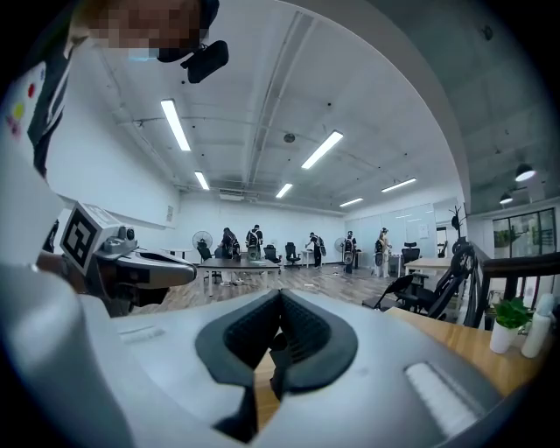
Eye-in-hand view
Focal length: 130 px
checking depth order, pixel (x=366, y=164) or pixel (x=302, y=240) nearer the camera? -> pixel (x=366, y=164)
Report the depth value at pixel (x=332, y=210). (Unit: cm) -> 652
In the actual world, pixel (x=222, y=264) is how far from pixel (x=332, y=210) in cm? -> 598
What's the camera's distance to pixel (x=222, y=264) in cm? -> 194
